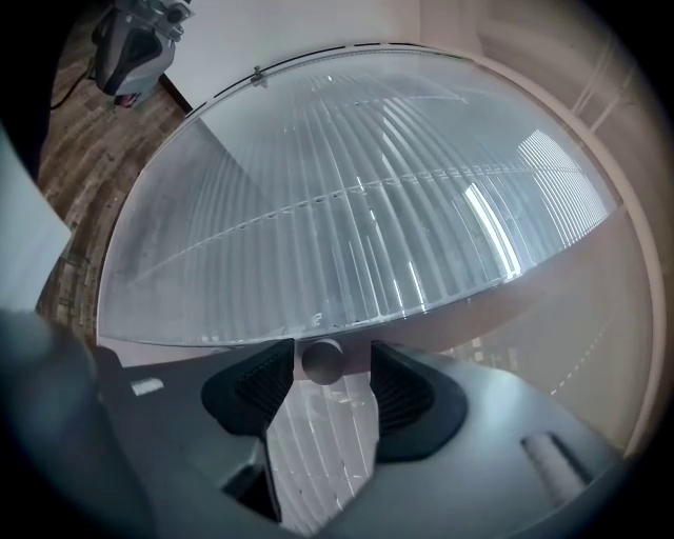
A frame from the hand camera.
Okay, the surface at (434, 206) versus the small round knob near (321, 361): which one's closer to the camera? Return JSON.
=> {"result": "small round knob near (321, 361)"}
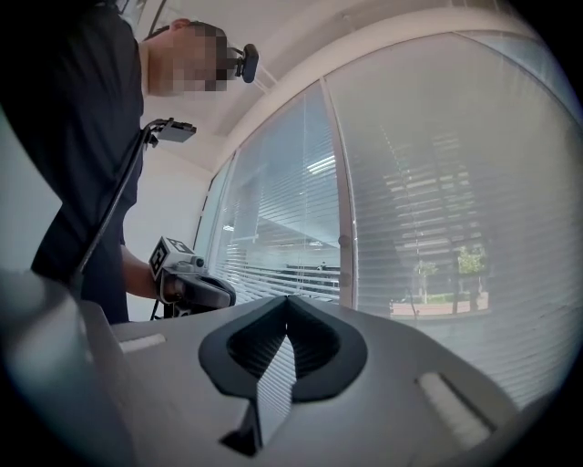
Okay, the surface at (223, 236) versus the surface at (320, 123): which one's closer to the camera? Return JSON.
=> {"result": "surface at (320, 123)"}
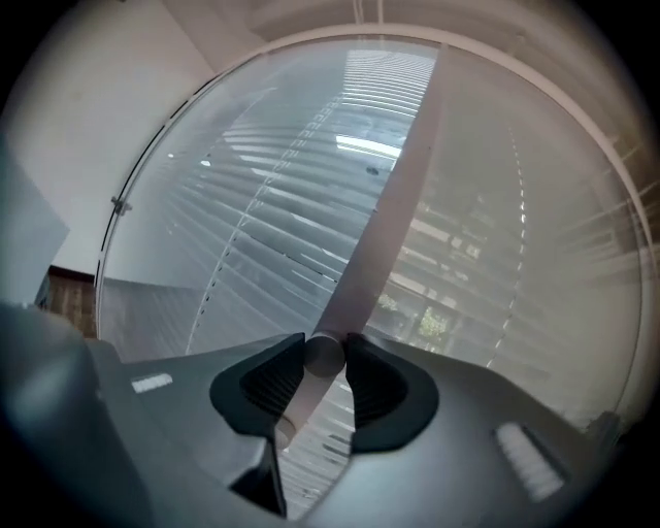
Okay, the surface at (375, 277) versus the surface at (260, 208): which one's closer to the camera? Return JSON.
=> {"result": "surface at (375, 277)"}
